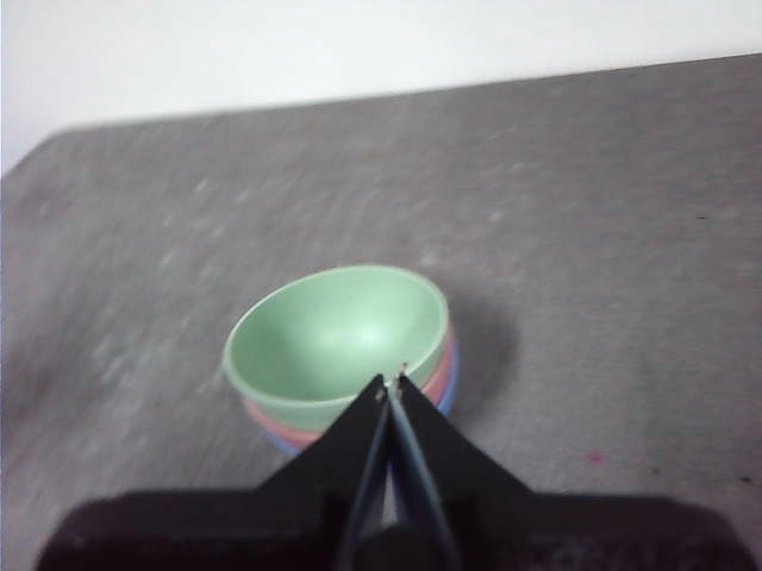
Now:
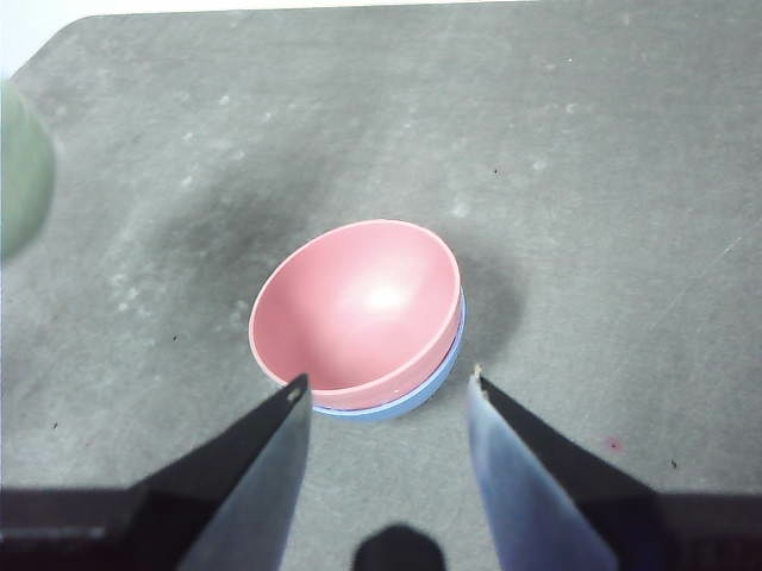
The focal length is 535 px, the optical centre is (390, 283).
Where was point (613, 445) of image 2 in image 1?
[595, 458]
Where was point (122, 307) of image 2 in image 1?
[104, 378]
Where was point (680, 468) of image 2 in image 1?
[661, 474]
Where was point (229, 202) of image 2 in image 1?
[208, 274]
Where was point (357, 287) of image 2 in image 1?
[337, 334]
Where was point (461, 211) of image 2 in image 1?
[429, 260]
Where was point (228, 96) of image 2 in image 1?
[203, 184]
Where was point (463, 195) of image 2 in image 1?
[430, 247]
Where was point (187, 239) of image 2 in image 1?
[168, 311]
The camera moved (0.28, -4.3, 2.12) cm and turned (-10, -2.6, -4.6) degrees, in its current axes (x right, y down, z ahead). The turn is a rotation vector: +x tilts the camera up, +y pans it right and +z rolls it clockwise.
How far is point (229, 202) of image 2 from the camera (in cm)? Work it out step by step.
Match in image 1: (208, 274)
Lens distortion: small
With the camera's turn undone = (208, 274) rotated by (10, 2.6, 4.6) degrees = (236, 166)
Disparity in y = 166 - 202 = -36 px
Pixels from centre = 166 - 283 = -117 px
Depth = (focal length * move down - pixels from centre * move ahead) / disparity = (535 * (-4.3) - (-117) * 2.12) / (-36) = (-2300.5 - (-248.04)) / (-36) = -2052.46 / (-36) = 57.0 cm
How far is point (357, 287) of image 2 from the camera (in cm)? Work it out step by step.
Match in image 1: (337, 334)
Lens distortion: small
With the camera's turn undone = (337, 334) rotated by (10, 2.6, 4.6) degrees = (361, 237)
Disparity in y = 237 - 287 = -50 px
Pixels from centre = 237 - 283 = -46 px
Depth = (focal length * move down - pixels from centre * move ahead) / disparity = (535 * (-4.3) - (-46) * 2.12) / (-50) = (-2300.5 - (-97.52)) / (-50) = -2202.98 / (-50) = 44.1 cm
